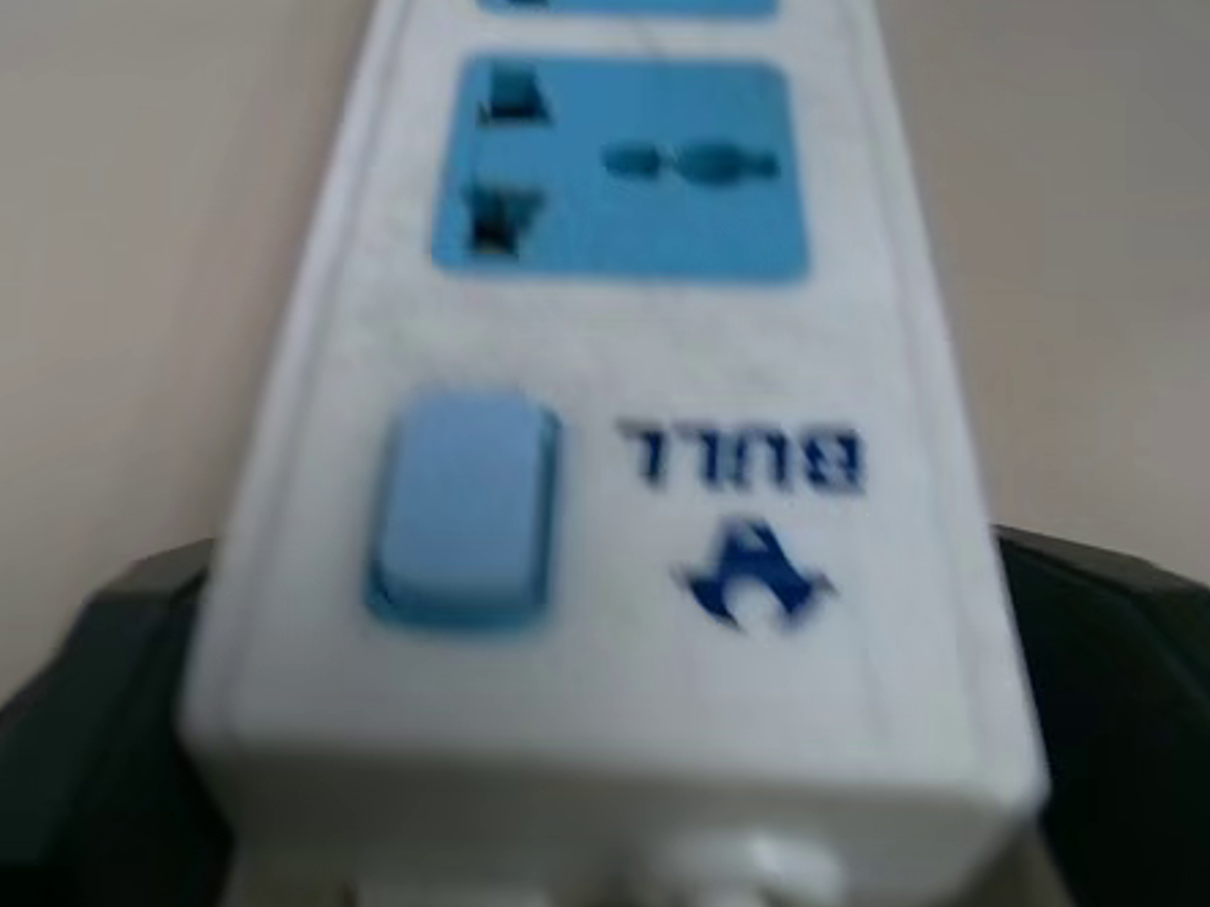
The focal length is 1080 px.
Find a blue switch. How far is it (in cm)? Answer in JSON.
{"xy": [460, 539], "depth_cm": 7.1}
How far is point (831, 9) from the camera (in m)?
0.111
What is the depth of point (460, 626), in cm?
7.0
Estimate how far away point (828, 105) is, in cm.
10.2
